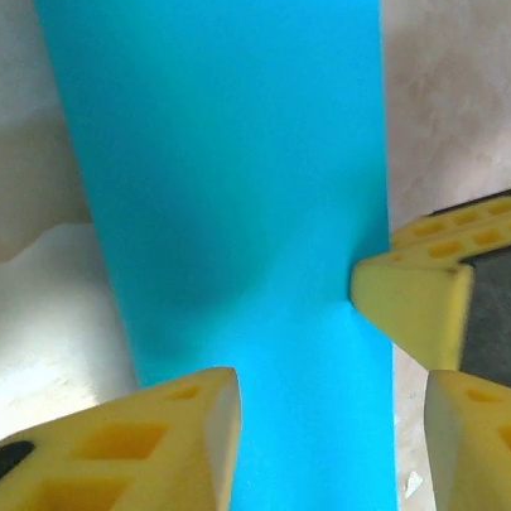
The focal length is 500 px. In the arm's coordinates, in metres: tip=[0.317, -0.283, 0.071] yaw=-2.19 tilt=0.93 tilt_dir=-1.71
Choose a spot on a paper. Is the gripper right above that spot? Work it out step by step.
Paper: pixel (223, 145)
Going straight down, the gripper lands at: (197, 342)
Gap right in the image ≈ 0.003 m
Gap up in the image ≈ 0.048 m
Image right, in the arm's axes = (cos(yaw), sin(yaw)) = (cos(-2.19), sin(-2.19)) = (-0.580, -0.814)
Image up, in the arm's axes = (-sin(yaw), cos(yaw)) = (0.814, -0.580)
Move = gap right × image right + gap up × image up = 0.003 × (-0.580, -0.814) + 0.048 × (0.814, -0.580) = (0.037, -0.030) m
New position = tip + move = (0.317, -0.283) + (0.037, -0.030) = (0.354, -0.313) m
Length of the move = √(0.037² + (-0.030)²) = 0.048 m
Lined up (within 0.02 m)? 0.048 ≥ 0.02, so no
